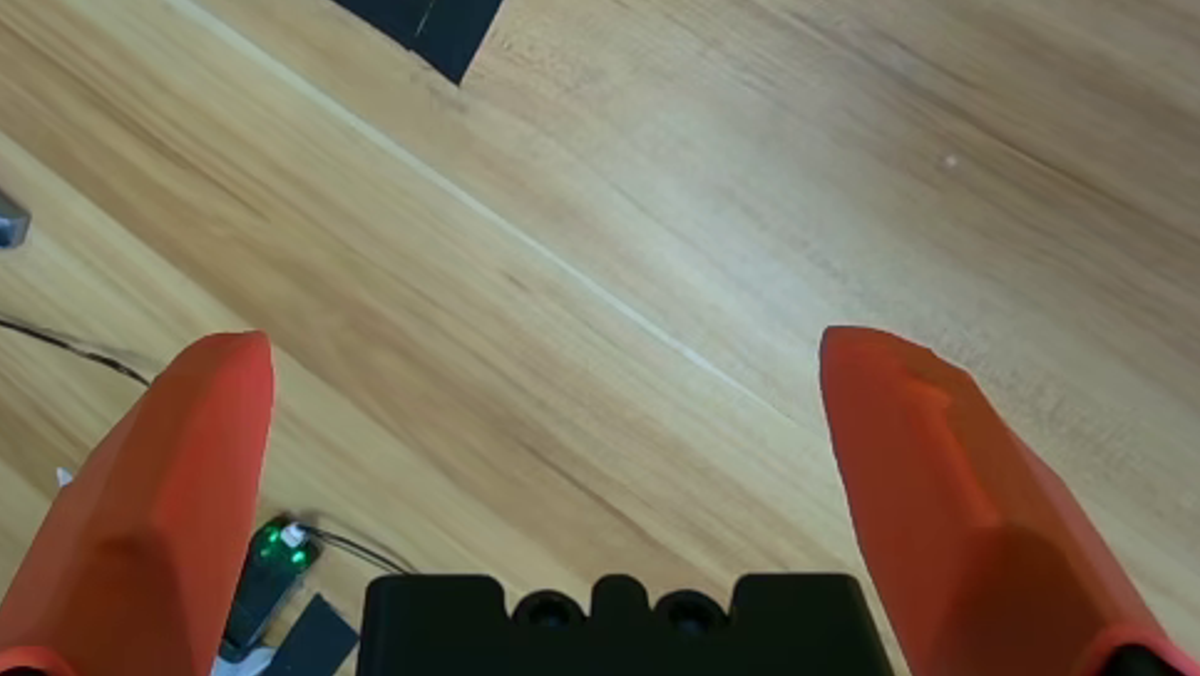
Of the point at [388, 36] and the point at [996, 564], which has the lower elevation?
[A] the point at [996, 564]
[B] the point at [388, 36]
B

